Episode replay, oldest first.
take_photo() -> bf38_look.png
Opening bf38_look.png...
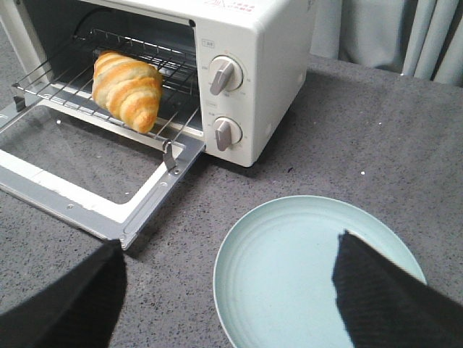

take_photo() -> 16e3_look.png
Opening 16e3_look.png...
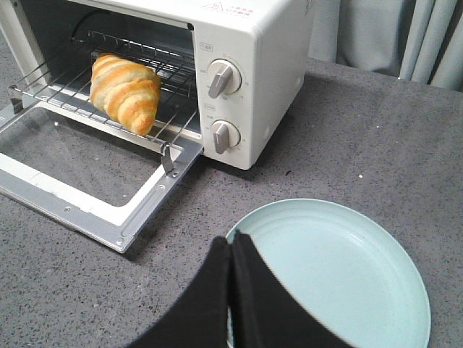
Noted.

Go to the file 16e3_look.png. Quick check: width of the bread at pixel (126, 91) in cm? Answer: about 8.0 cm
